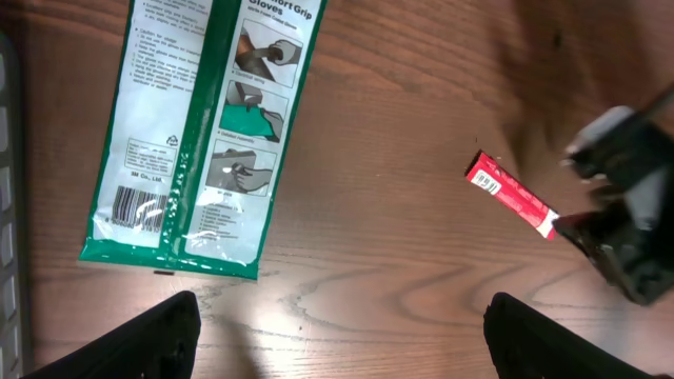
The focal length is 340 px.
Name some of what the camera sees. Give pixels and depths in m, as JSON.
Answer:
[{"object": "green glove pack", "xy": [205, 116], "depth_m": 0.265}]

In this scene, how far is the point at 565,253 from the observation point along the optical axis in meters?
0.439

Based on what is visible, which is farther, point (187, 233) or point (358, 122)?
point (358, 122)

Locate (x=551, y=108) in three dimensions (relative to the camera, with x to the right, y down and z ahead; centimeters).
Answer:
(23.9, -9.2, 38.4)

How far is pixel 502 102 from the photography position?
0.363 meters

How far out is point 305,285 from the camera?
0.339 m

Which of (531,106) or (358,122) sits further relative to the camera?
(531,106)

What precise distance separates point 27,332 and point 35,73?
199 mm

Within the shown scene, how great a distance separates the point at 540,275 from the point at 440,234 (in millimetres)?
169

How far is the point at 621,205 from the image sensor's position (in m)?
0.256

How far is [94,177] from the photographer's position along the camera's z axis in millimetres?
265

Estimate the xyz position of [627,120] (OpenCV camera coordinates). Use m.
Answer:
(0.210, -0.051, 0.247)

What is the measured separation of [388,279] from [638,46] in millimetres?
407

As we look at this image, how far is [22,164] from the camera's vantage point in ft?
0.816

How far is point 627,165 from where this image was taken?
24.5 centimetres

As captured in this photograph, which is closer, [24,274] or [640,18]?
[24,274]

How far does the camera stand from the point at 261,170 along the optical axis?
28.8 cm

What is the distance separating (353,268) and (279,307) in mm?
82
